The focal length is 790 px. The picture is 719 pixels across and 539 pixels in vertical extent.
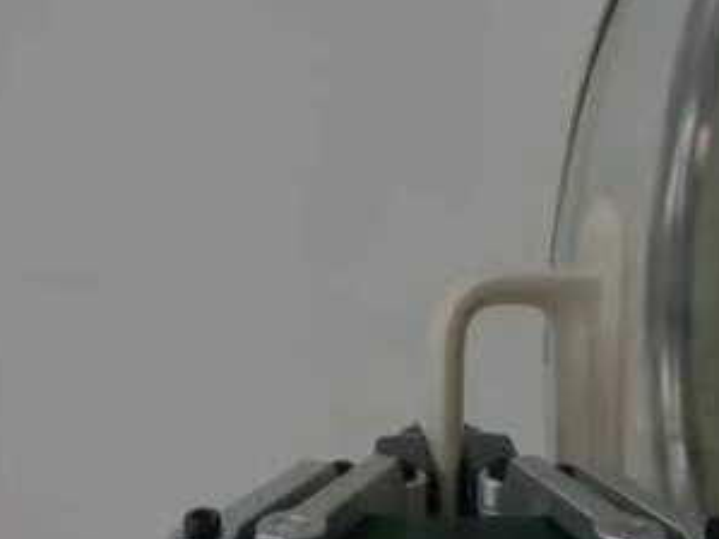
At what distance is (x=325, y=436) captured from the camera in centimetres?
51.1

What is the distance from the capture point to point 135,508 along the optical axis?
51.5 centimetres

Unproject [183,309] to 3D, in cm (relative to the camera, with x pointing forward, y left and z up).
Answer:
(51.7, 11.2, -2.5)

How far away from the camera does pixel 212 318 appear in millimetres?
516

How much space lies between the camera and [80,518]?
0.516 metres

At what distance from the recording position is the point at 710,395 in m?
0.292

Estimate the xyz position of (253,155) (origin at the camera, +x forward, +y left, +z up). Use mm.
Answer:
(517, 68, 74)

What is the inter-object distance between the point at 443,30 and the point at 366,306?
0.187 m

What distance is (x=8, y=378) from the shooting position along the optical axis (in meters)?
0.520

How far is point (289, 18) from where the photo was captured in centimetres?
51.6

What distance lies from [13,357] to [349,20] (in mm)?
306

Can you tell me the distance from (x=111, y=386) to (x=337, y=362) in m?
0.145

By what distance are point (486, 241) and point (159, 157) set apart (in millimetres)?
218

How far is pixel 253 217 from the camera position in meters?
0.516
